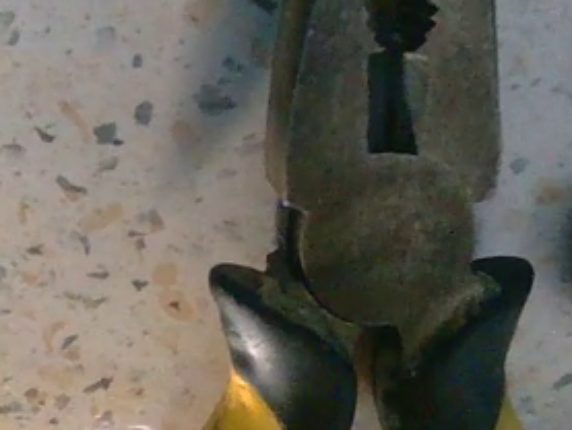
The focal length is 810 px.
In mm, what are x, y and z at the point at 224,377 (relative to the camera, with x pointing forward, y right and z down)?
(100, -8, 20)

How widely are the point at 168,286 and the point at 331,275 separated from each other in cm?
2.4

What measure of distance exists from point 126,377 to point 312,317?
3.0 cm

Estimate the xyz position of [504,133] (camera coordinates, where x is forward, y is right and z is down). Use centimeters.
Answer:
(9.5, 2.4, -0.9)

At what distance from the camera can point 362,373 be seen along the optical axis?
0.296 ft

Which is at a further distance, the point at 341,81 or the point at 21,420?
the point at 21,420

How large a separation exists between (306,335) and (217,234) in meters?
0.02

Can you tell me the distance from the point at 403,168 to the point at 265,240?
0.86 inches

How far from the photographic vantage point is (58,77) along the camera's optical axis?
84 millimetres

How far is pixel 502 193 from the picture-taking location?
0.10 m

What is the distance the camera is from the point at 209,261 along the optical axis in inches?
3.71

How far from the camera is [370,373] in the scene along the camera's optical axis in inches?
3.55

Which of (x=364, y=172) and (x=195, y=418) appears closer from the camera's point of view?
(x=364, y=172)

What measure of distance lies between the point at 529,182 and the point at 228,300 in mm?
40

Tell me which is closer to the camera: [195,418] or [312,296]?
[312,296]

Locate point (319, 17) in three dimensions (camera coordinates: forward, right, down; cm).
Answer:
(7.4, 0.3, -1.8)

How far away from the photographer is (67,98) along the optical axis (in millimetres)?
85

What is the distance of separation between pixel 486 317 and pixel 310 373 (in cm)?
1.8

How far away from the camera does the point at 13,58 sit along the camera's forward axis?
0.269 ft

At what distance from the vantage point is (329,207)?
3.07 inches

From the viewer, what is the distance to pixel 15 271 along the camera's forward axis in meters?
0.09
